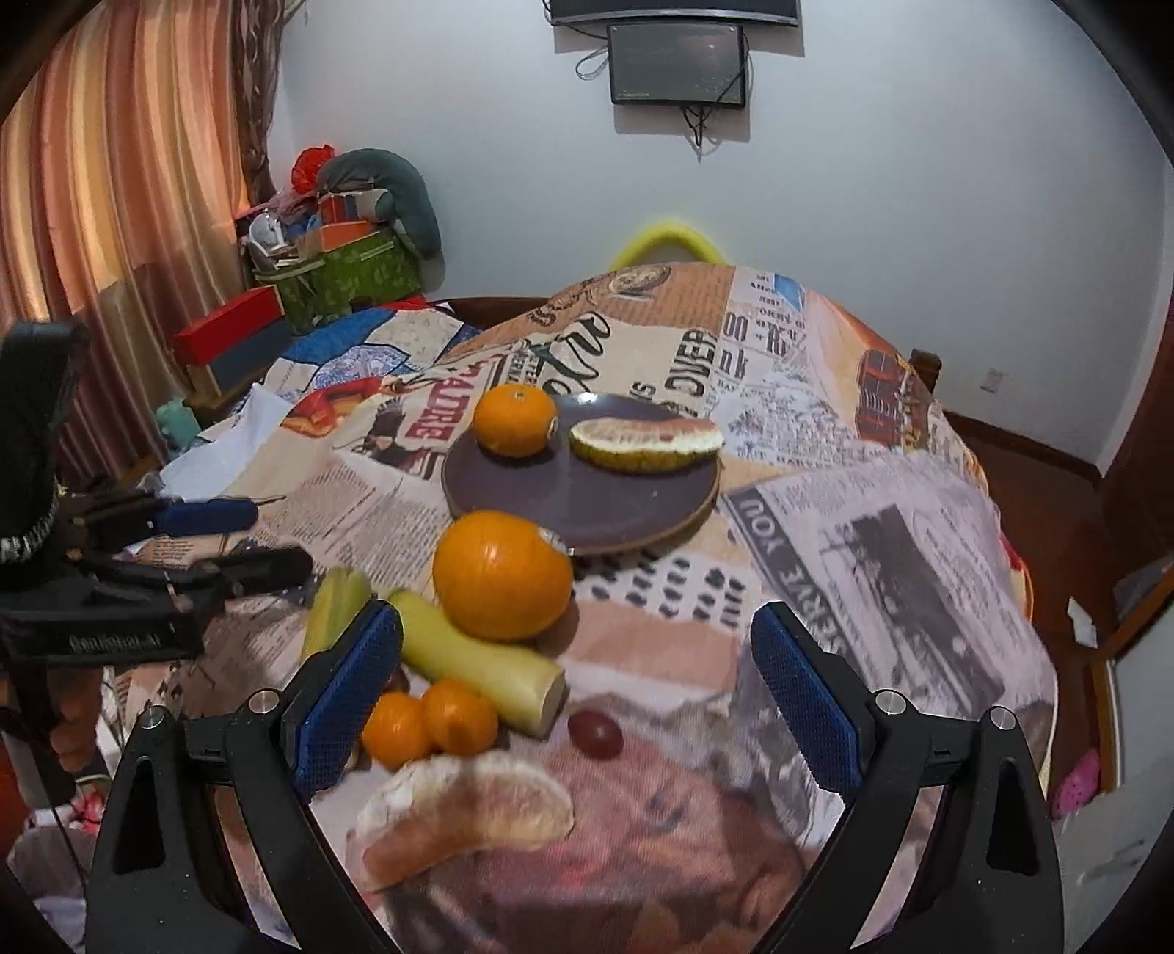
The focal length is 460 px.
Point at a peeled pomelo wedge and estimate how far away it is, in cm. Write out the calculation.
Location: (609, 442)
Edges: (570, 444), (721, 446)
Size in pixels = √((721 − 570)² + (446 − 444)²) = 151 px
True size ≈ 11.0 cm
Distance = focal length × true size / size in pixels = 460 × 11.0 / 151 = 33.5 cm
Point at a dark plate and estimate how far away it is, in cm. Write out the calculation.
Location: (601, 511)
Edges: (442, 474), (718, 474)
Size in pixels = 718 − 442 = 276 px
True size ≈ 19.0 cm
Distance = focal length × true size / size in pixels = 460 × 19.0 / 276 = 31.7 cm
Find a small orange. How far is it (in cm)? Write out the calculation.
Location: (515, 419)
Edges: (473, 418), (557, 423)
Size in pixels = √((557 − 473)² + (423 − 418)²) = 84 px
True size ≈ 6.3 cm
Distance = focal length × true size / size in pixels = 460 × 6.3 / 84 = 34.5 cm
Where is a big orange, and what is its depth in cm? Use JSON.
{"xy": [503, 577], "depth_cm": 18.6}
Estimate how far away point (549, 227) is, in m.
1.386
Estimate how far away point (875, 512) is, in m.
0.280
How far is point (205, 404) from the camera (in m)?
0.826
